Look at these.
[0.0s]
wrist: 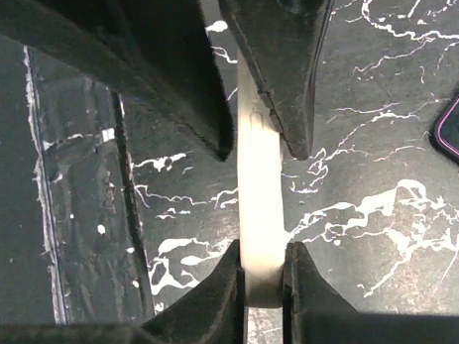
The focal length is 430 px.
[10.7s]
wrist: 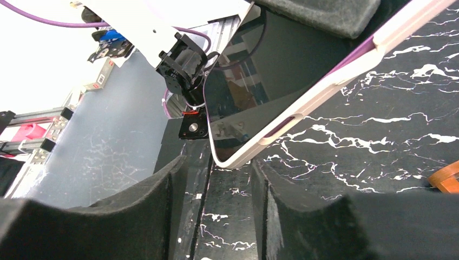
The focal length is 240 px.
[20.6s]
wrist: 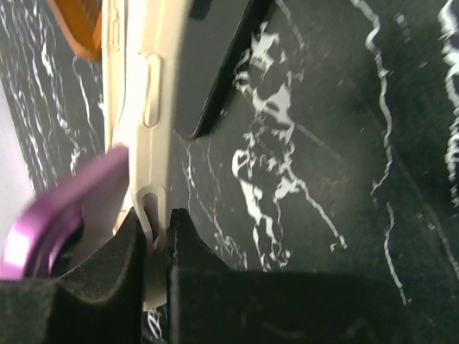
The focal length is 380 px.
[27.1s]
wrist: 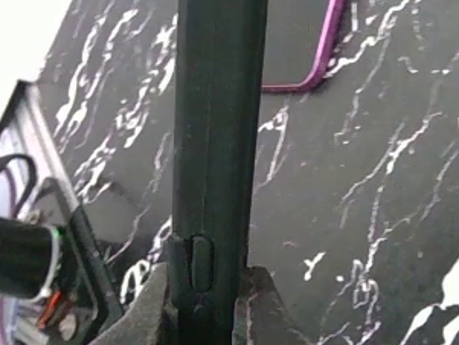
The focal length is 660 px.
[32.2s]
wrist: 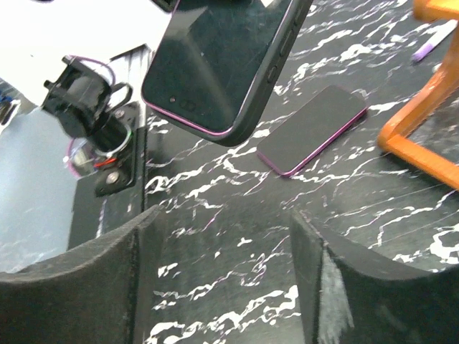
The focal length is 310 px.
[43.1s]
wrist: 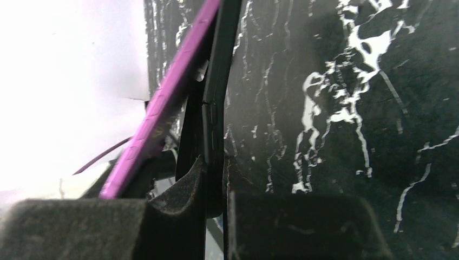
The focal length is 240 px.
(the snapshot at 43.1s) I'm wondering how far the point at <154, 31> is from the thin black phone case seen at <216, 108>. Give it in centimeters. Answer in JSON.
{"estimate_cm": 51.8}
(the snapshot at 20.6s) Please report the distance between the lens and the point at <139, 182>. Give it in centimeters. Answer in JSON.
{"estimate_cm": 10.7}
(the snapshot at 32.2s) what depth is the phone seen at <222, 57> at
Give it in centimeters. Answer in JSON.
{"estimate_cm": 14.2}
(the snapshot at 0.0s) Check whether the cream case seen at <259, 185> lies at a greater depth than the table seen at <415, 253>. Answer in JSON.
{"estimate": false}
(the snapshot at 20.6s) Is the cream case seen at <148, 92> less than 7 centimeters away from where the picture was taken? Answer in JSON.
{"estimate": false}
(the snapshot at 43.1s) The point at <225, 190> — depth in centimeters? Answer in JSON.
{"estimate_cm": 9.0}
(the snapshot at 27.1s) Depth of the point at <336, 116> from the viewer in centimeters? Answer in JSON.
{"estimate_cm": 32.8}
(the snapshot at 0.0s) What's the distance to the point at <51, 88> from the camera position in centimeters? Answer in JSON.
{"estimate_cm": 37.7}
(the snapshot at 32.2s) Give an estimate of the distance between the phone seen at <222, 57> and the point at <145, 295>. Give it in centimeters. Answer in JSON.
{"estimate_cm": 10.5}
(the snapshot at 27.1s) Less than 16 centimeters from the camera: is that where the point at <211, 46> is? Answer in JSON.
{"estimate": true}
